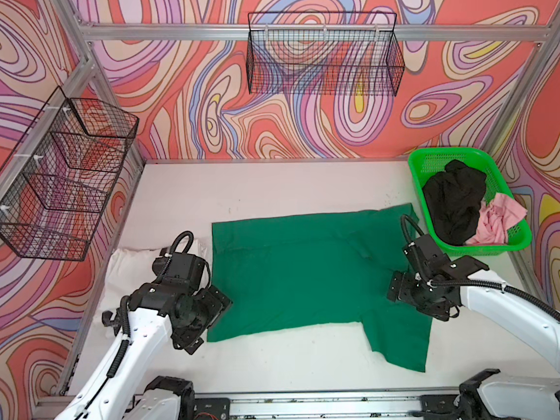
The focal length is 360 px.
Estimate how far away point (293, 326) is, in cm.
87.1
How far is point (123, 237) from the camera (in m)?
1.040
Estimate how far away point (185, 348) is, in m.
0.731
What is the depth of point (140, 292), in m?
0.573
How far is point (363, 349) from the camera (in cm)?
83.8
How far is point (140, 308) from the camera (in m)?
0.546
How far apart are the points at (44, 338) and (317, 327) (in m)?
0.618
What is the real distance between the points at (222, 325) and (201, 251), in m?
0.205
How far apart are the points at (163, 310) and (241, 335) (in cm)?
35.3
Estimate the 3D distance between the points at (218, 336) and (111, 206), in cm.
54.4
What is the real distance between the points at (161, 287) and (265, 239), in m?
0.466
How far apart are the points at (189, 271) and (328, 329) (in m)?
0.396
